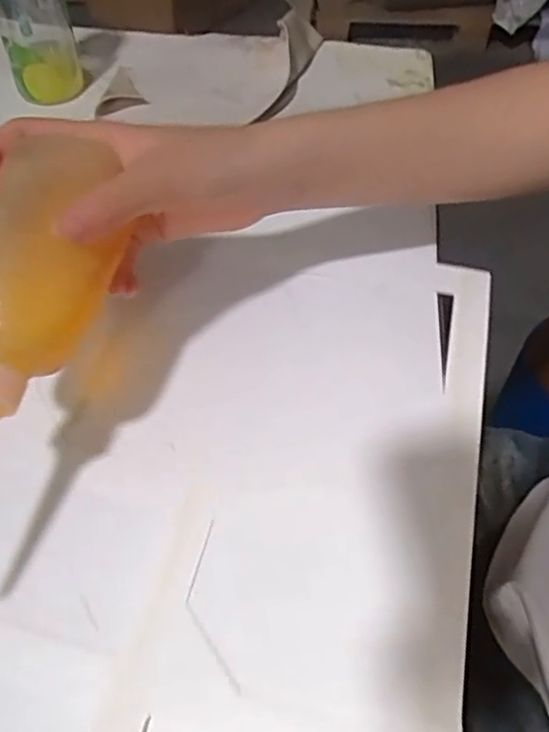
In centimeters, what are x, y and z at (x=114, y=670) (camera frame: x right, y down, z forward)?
(-6.7, 12.7, 28.1)

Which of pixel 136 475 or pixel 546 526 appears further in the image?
pixel 546 526

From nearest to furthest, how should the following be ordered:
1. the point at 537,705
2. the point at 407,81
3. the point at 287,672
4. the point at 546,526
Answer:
1. the point at 287,672
2. the point at 537,705
3. the point at 546,526
4. the point at 407,81

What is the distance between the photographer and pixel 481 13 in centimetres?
207.9

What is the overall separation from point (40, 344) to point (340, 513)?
15.7 centimetres

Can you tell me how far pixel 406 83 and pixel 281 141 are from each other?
29.4cm

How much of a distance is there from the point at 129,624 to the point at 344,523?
105mm

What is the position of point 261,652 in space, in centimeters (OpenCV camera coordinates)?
(-0.6, 12.0, 28.5)

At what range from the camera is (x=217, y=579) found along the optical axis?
304mm

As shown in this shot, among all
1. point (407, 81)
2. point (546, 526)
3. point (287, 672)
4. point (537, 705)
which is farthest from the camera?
point (407, 81)

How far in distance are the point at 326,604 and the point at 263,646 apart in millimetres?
32

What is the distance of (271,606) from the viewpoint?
0.30 metres

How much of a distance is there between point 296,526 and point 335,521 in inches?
0.73

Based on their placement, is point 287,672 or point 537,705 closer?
point 287,672

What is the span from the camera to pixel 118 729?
0.27 metres

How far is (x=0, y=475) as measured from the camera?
1.106 ft

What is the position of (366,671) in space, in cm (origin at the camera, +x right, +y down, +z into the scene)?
(3.7, 12.4, 27.8)

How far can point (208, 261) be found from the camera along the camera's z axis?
0.42 m

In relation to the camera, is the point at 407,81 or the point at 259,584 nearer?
the point at 259,584

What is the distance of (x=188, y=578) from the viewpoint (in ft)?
1.00

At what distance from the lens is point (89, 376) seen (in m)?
0.38

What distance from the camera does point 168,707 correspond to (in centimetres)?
27.2

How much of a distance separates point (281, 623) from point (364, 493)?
70 millimetres
